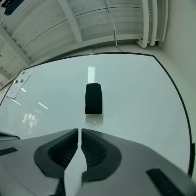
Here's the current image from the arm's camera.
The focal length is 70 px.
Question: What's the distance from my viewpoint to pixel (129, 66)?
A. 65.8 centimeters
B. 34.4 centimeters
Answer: B. 34.4 centimeters

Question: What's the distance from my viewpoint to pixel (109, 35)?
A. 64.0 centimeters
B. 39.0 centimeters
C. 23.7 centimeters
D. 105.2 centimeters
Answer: D. 105.2 centimeters

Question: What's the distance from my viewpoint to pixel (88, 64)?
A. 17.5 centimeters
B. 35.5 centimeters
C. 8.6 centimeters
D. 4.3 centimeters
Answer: B. 35.5 centimeters

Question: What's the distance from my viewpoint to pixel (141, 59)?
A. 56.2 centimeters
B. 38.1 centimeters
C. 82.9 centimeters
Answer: B. 38.1 centimeters

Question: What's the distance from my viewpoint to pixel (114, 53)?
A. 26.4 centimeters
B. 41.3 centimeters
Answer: B. 41.3 centimeters

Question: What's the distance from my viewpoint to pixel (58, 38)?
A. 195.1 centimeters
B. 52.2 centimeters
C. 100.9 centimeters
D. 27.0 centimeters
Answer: C. 100.9 centimeters

